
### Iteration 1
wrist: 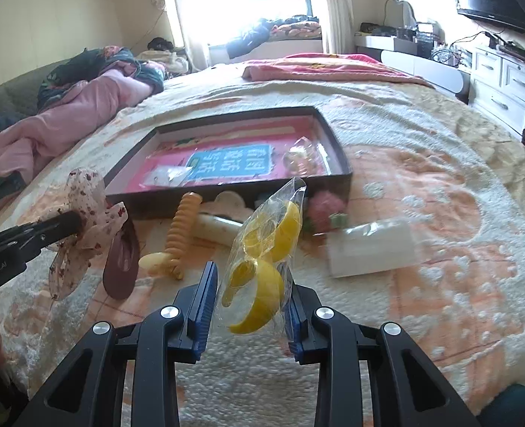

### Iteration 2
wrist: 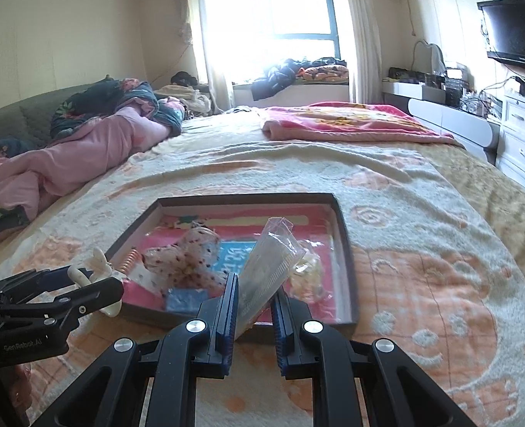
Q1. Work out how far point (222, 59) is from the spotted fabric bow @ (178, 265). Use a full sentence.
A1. As the crow flies, point (222, 59) to the spotted fabric bow @ (178, 265) is 2.699 metres.

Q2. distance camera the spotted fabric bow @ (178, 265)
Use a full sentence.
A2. The spotted fabric bow @ (178, 265) sits 0.237 metres from the camera.

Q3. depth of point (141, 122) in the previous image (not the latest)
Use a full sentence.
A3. From the lens, point (141, 122) in the previous image (not the latest) is about 0.554 metres away.

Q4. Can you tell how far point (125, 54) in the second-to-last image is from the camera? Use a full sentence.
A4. The photo places point (125, 54) in the second-to-last image at a depth of 0.947 metres.

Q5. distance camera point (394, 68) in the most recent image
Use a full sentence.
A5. The camera sees point (394, 68) in the most recent image at a depth of 2.139 metres.

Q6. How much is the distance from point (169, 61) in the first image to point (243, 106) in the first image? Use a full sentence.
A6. The vector from point (169, 61) in the first image to point (243, 106) in the first image has a length of 1.933 metres.

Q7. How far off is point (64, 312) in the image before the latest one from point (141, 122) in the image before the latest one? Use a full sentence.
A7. A string stretched from point (141, 122) in the image before the latest one to point (64, 312) in the image before the latest one would measure 0.571 metres.

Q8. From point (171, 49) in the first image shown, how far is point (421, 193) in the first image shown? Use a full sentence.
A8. Point (171, 49) in the first image shown and point (421, 193) in the first image shown are 2.862 metres apart.

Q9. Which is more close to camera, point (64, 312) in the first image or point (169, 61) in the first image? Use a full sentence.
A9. Of point (169, 61) in the first image and point (64, 312) in the first image, the one nearer the lens is point (64, 312) in the first image.

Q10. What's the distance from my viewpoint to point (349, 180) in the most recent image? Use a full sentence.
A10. The camera sees point (349, 180) in the most recent image at a depth of 0.459 metres.

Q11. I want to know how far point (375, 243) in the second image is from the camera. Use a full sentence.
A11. The distance between the lens and point (375, 243) in the second image is 0.285 metres.

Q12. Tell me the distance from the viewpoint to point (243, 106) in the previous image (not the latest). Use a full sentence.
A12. Relative to the camera, point (243, 106) in the previous image (not the latest) sits at a depth of 0.525 metres.

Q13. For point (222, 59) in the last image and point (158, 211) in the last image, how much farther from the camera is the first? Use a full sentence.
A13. Point (222, 59) in the last image is farther from the camera than point (158, 211) in the last image by 1.834 metres.

